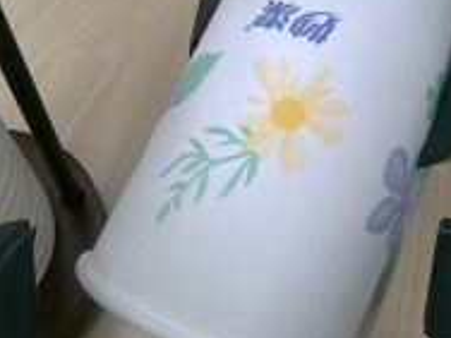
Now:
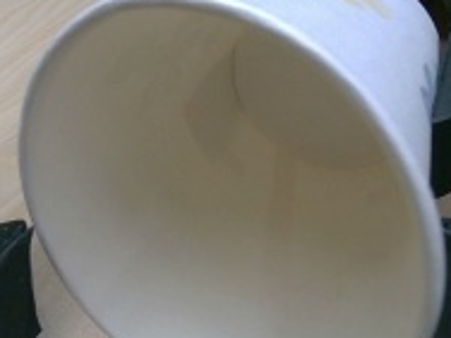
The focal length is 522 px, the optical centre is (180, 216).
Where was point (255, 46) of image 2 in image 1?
out of view
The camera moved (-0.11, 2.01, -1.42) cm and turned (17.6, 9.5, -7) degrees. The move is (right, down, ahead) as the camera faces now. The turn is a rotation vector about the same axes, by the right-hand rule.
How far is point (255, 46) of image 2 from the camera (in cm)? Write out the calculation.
Same point in image 1: out of view, so can't triangulate
Depth ≈ 12.2 cm
